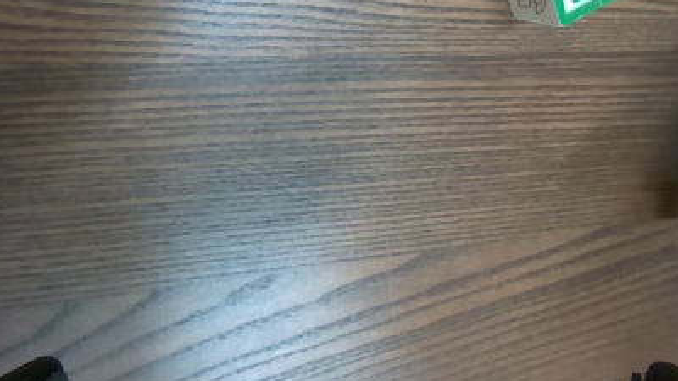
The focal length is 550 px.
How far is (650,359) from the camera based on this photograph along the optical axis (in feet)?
1.11

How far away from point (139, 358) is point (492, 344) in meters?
0.18

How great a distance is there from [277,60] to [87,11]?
0.07 metres

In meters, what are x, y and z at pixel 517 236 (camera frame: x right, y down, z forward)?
(0.089, 0.023, 0.271)

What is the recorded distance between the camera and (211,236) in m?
0.22

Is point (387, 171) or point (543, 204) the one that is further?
point (543, 204)

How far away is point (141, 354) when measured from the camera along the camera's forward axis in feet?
0.77

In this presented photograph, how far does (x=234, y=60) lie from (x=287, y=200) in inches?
2.37

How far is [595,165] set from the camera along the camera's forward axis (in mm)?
268

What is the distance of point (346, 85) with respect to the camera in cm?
21.7

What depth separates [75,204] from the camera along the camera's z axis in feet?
0.67

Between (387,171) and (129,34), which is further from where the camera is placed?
(387,171)

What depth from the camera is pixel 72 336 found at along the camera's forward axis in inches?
8.73

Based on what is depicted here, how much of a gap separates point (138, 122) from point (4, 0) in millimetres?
55

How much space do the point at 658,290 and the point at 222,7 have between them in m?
0.29

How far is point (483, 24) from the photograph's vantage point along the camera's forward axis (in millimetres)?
225

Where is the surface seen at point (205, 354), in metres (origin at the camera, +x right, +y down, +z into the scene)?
(-0.059, 0.073, 0.243)

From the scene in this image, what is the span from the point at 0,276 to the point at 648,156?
296mm

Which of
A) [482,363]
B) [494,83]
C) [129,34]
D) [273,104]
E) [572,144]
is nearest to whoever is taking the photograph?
[129,34]

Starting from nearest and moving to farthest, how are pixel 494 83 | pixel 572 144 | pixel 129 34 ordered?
pixel 129 34, pixel 494 83, pixel 572 144

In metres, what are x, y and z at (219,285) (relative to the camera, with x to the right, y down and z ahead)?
(-0.050, 0.040, 0.233)

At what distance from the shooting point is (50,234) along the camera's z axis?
20.5 centimetres

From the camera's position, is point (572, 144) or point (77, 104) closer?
point (77, 104)
